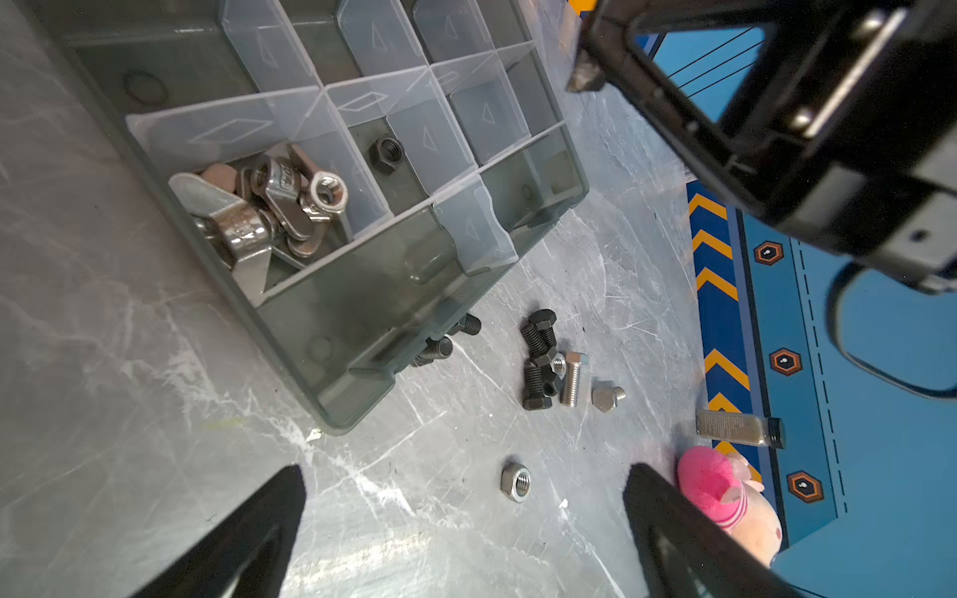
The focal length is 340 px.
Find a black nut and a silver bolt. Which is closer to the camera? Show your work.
Black nut: at (387, 152), depth ≈ 23.2 cm
Silver bolt: at (576, 360), depth ≈ 32.6 cm
Compare the depths: 23.2 < 32.6
Closer: black nut
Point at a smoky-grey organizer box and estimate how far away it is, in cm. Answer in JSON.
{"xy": [221, 79], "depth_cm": 17.6}
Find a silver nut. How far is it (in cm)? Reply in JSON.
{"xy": [516, 478], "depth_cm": 26.6}
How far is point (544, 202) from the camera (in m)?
0.347
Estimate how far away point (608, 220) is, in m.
0.453
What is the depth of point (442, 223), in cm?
25.6
